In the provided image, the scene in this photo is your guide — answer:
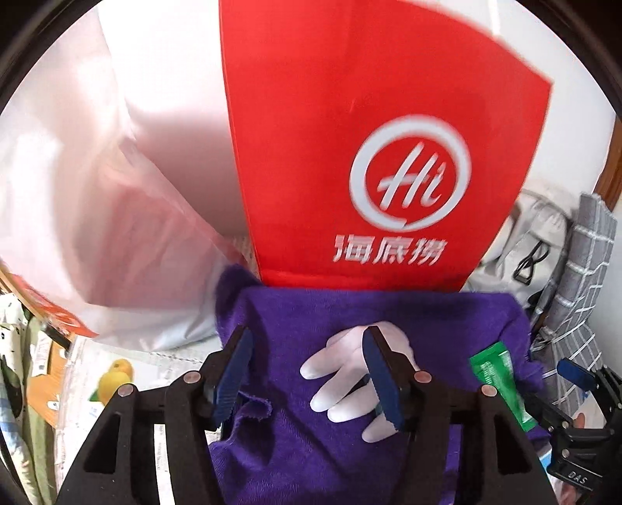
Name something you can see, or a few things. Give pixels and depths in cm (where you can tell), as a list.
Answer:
- red paper bag [369,148]: 12.0 cm
- purple towel [311,447]: 15.7 cm
- pinkish plastic bag [97,218]
- green packet [502,385]
- pale pink glove [342,373]: 16.7 cm

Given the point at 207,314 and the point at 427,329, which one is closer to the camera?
the point at 207,314

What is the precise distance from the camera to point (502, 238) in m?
0.205

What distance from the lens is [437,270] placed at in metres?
0.201

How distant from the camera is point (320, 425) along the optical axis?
17.1 centimetres

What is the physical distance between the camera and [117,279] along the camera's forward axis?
11.1 centimetres

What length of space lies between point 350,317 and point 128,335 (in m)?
0.203

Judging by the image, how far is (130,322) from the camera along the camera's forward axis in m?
0.138

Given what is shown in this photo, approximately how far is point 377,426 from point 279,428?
79mm

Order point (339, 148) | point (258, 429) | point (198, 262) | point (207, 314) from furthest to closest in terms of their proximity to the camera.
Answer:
1. point (207, 314)
2. point (198, 262)
3. point (258, 429)
4. point (339, 148)

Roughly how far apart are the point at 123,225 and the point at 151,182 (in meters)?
0.045

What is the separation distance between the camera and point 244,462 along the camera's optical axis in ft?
0.431

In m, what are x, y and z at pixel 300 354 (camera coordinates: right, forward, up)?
(-0.006, 0.213, -0.079)

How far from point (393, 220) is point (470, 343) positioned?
7.10 inches

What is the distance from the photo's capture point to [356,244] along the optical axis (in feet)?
0.591

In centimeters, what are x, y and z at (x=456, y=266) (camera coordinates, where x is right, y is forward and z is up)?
(14.4, 19.8, 0.4)

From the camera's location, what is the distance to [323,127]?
0.371 feet
